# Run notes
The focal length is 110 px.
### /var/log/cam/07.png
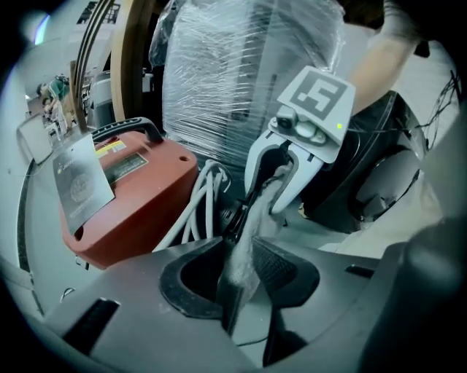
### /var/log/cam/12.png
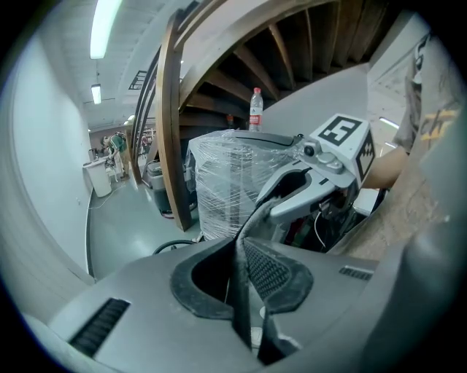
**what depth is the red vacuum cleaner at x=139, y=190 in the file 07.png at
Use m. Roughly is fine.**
0.07 metres

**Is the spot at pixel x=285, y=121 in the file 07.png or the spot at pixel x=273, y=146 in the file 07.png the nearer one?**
The spot at pixel x=285, y=121 in the file 07.png

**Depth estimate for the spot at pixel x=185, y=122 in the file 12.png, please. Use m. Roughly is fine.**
1.00 metres

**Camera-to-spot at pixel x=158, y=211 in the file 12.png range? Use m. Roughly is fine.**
1.44 metres

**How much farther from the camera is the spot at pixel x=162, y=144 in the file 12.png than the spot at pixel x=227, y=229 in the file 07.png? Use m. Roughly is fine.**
0.65 metres

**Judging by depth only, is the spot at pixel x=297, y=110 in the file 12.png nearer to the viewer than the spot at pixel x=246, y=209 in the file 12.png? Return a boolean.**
False

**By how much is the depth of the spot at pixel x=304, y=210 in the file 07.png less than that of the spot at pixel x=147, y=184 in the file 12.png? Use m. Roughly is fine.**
1.33 metres

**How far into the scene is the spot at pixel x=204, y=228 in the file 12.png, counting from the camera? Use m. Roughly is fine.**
0.82 metres

